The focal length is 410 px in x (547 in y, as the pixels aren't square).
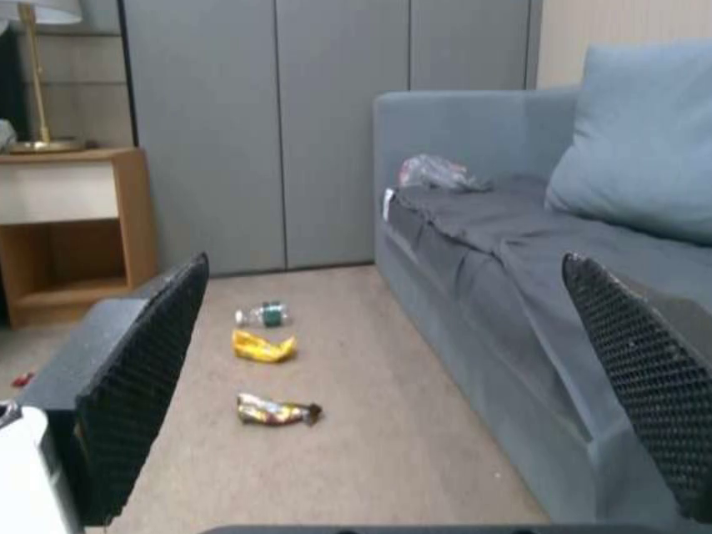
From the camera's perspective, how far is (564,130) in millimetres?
1482

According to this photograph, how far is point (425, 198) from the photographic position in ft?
4.175

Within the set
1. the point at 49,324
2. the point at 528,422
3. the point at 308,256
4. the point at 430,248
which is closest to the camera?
the point at 528,422

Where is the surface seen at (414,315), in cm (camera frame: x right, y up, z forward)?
(19.0, -11.8, 132.7)

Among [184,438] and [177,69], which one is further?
[177,69]

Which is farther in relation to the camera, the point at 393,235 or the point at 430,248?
the point at 393,235

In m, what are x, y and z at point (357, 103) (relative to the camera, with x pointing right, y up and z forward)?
(0.005, 0.516, 1.710)

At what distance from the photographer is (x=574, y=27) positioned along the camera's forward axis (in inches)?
61.72

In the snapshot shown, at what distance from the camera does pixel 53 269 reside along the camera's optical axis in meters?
1.571

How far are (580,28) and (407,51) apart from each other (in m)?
0.659

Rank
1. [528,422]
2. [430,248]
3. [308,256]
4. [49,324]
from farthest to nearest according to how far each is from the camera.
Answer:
[308,256] > [49,324] > [430,248] > [528,422]

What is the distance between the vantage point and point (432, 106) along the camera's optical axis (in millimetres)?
1643

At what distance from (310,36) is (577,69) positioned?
41.25 inches

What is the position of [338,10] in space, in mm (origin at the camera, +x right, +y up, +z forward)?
(-72, 767, 1606)

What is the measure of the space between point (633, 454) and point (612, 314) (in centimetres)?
43.1

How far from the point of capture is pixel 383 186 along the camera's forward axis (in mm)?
1674

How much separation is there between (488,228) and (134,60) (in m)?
1.382

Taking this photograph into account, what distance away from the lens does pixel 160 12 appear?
4.898ft

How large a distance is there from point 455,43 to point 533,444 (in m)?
1.389

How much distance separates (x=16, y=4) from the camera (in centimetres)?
129.1

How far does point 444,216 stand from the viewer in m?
1.057

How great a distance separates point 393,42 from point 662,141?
1.042 metres

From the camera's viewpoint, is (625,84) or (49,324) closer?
(625,84)
